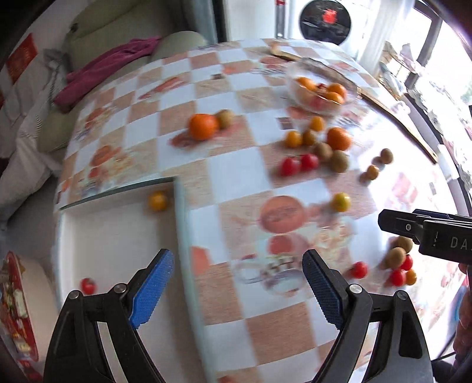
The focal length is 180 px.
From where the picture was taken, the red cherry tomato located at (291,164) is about 19.4 centimetres away.
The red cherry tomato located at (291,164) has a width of 2.2 centimetres.
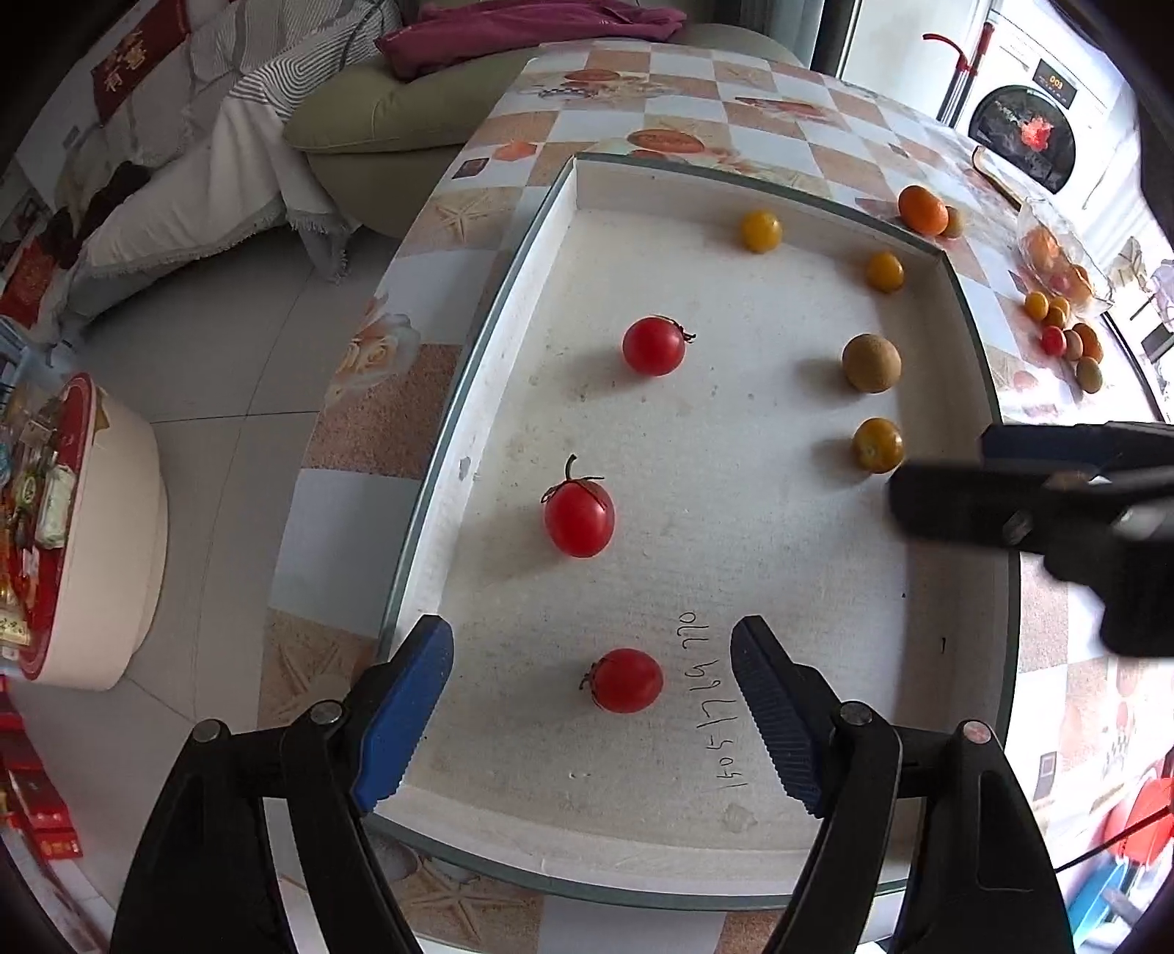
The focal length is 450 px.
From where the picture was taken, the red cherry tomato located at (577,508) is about 13.5 centimetres away.
